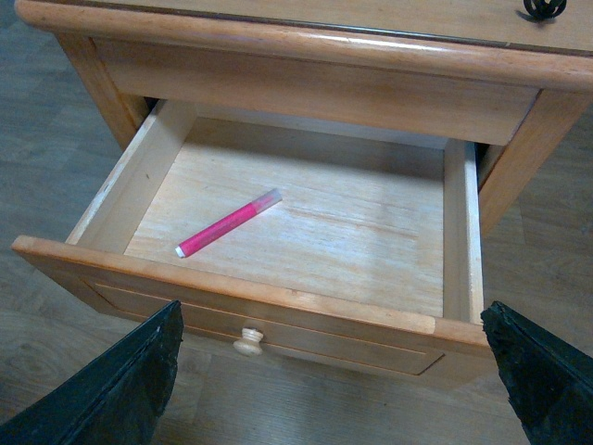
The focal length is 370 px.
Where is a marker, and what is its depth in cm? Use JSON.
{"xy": [229, 223], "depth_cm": 40.0}
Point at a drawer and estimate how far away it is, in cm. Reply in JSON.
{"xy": [279, 298], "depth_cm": 25.1}
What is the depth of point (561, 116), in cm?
28.2
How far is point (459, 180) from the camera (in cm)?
36.9
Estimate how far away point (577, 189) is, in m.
0.803
